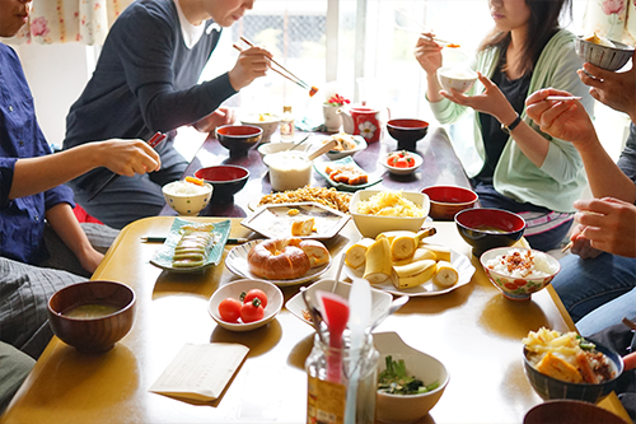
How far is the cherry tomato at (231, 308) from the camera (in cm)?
108.0
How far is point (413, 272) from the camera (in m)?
1.21
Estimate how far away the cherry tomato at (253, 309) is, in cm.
107.1
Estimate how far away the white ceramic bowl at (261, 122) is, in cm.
245.9
